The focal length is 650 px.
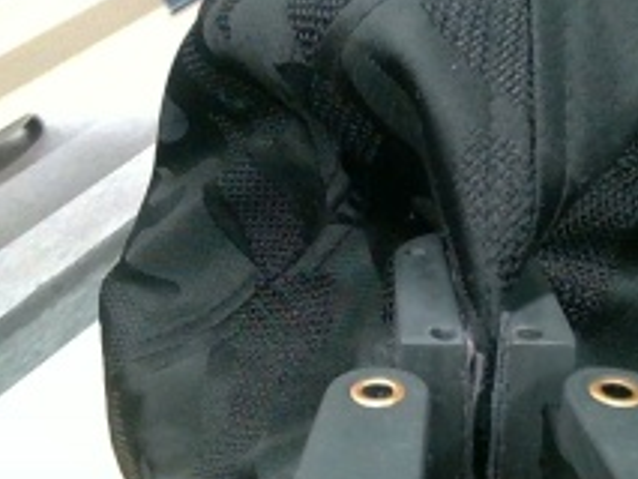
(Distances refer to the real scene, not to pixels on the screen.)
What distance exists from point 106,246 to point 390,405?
5.259ft

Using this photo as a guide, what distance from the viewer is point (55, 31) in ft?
4.617

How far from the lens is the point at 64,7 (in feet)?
4.563

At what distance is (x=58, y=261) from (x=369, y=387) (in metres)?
1.641

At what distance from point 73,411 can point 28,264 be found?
3.776 ft

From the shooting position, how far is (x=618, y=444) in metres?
0.061

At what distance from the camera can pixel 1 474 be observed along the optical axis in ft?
1.808

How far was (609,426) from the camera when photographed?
0.064 m

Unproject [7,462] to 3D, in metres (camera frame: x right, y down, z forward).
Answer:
(-0.252, 0.183, 0.557)

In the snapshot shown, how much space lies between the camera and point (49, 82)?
1.461 metres

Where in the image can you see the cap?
(597, 148)

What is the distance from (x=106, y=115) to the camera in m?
1.969

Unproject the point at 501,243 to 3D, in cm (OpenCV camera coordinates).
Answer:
(2.6, 0.1, 8.8)

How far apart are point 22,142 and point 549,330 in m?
2.107

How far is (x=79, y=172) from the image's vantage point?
181.8 cm
